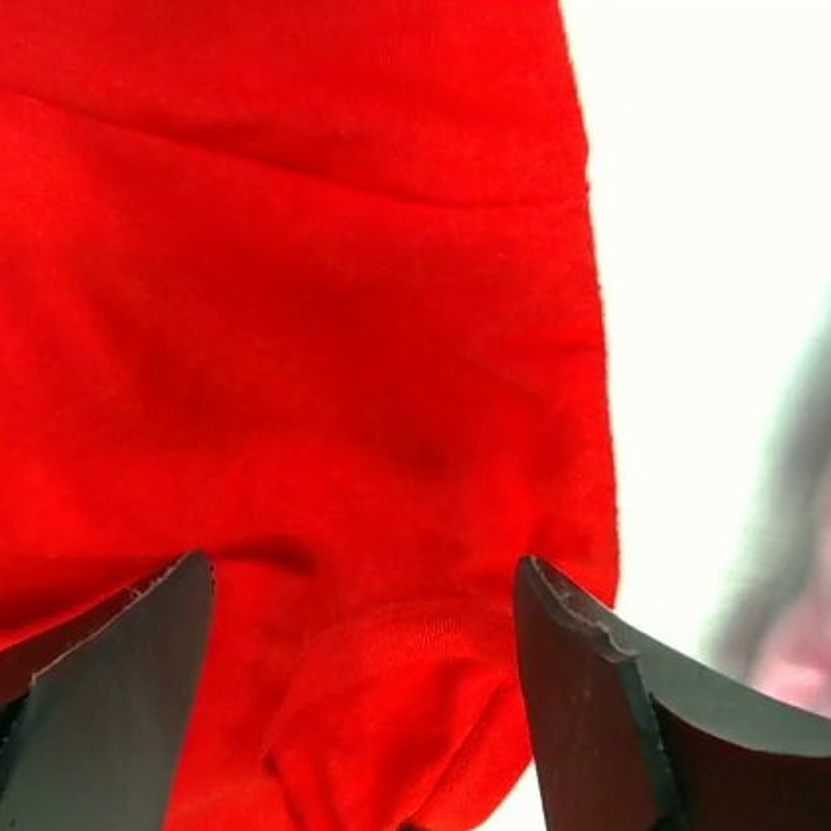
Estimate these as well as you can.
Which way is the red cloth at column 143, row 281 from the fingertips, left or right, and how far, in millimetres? Left 47 mm.
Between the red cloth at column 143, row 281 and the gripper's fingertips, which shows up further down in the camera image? The gripper's fingertips.
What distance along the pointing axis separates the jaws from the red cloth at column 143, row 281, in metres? 0.055 m.
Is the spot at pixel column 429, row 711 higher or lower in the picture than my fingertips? Lower.
